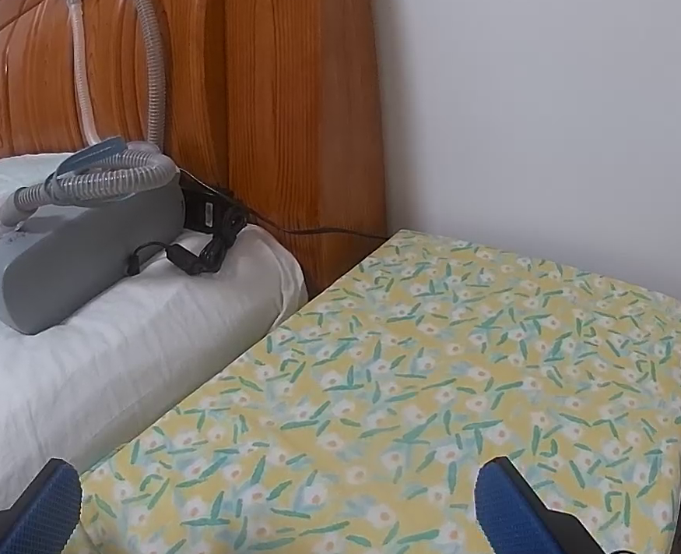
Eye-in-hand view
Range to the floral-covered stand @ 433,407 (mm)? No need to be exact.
370

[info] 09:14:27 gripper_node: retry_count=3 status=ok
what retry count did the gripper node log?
it logged 3 retries

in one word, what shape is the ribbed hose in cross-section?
round

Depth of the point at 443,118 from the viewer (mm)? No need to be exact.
577

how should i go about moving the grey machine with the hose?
unplug its cable first, then lift it by the body with both hands rather than pulling on the hose.

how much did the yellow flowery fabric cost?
i can't tell the price of the fabric from a photo.

